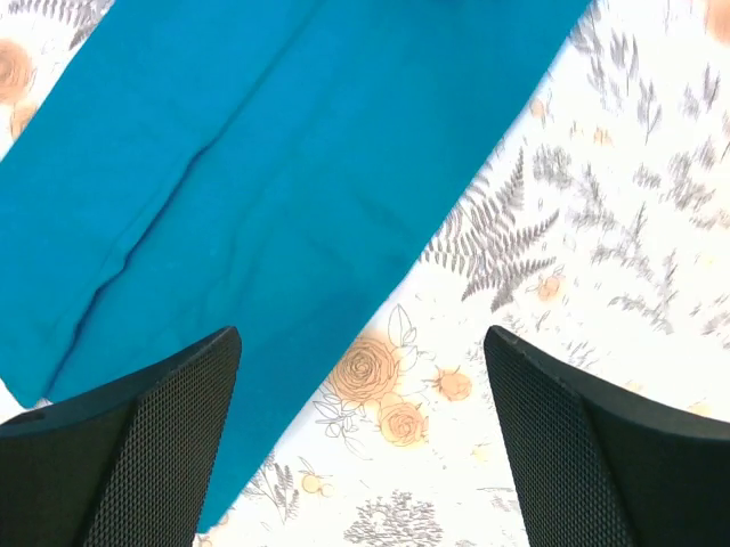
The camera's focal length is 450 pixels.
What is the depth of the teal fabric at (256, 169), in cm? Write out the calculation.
Real size: about 23.7 cm
Opposite edges: (84, 47), (404, 274)
Size in pixels = sqrt((404 - 84)^2 + (274 - 47)^2) = 392 px
Depth = focal length * real size / size in pixels = 450 * 23.7 / 392 = 27.2 cm
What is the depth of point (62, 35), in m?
0.27
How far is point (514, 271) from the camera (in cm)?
26.8
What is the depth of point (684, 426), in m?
0.07
